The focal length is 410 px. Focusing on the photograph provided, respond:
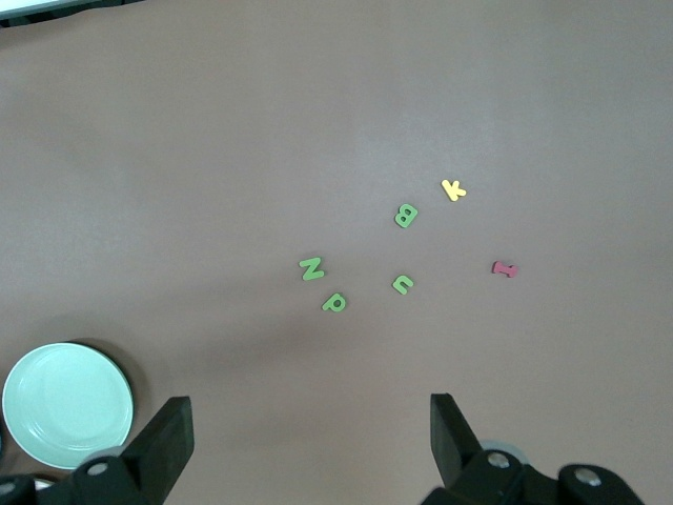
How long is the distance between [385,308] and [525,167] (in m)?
0.28

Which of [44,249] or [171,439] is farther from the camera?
[44,249]

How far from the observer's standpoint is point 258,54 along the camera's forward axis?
0.57 meters

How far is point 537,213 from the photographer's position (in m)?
0.58

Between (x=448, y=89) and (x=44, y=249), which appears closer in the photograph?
(x=448, y=89)

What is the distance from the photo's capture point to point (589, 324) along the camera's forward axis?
1.943 ft

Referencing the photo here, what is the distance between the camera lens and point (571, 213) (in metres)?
0.58

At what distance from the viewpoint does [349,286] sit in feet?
1.97

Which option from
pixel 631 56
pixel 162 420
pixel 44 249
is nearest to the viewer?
pixel 162 420

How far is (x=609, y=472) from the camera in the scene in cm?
9.6

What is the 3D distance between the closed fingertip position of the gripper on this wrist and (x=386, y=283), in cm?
44.1

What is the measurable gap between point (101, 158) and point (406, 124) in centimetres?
44.7

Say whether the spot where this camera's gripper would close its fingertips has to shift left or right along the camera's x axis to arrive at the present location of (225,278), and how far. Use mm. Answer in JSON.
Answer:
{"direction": "left", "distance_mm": 157}

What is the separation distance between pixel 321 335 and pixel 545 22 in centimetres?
53.9

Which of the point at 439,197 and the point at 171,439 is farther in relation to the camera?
the point at 439,197

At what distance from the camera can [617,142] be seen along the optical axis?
565 mm

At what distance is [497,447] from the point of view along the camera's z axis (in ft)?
2.01

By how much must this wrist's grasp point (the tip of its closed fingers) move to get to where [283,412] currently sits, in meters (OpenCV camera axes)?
(-0.074, 0.184, 0.459)

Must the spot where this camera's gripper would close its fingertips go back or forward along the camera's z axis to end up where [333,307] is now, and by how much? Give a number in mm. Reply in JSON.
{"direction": "forward", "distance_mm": 438}

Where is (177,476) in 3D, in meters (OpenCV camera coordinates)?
(-0.053, 0.073, 0.132)

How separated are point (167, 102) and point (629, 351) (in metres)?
0.77

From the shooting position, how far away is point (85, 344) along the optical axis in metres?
0.62

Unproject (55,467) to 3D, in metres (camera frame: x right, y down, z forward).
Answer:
(-0.453, 0.341, 0.645)

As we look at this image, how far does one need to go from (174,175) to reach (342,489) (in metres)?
0.55

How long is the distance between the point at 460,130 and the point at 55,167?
1.948ft

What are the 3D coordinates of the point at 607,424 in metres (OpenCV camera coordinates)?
(0.405, 0.256, 0.606)

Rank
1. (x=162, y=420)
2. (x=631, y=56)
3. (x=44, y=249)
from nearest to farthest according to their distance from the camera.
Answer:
(x=162, y=420)
(x=631, y=56)
(x=44, y=249)
